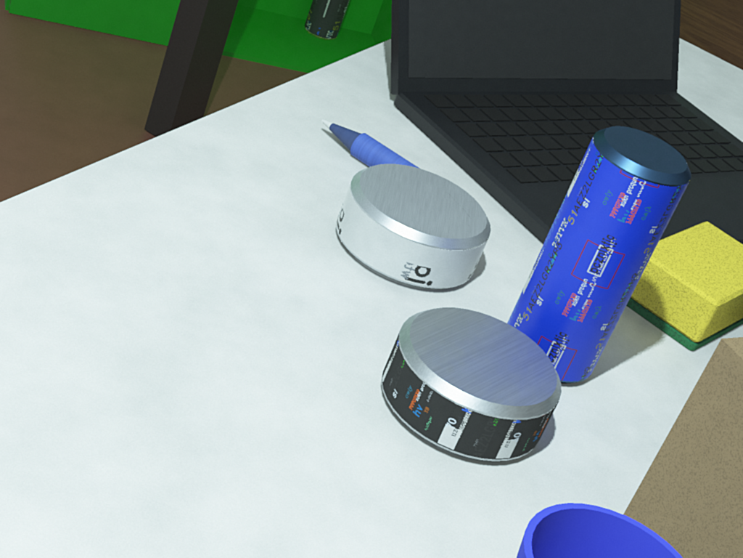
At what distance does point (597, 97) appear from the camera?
1116 millimetres

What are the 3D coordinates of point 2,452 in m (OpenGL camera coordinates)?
(-0.151, -0.071, -0.594)

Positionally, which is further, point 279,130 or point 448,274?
point 279,130

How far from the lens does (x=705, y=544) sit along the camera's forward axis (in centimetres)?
62.9

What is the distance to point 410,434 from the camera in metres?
0.697

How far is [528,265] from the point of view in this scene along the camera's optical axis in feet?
2.885

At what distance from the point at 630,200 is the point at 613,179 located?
0.014 m

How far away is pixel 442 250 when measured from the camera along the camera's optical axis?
79.6cm

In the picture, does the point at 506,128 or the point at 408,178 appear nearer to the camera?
the point at 408,178

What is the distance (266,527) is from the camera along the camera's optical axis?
0.609m

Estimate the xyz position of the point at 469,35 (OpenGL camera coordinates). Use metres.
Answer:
(0.070, 0.174, -1.038)

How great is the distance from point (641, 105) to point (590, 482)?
0.494 metres

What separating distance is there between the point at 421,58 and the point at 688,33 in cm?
158.2

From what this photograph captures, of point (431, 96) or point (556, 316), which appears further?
point (431, 96)

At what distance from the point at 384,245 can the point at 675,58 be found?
483 millimetres

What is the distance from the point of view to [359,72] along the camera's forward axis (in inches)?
40.91

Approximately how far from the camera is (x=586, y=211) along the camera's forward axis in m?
0.729
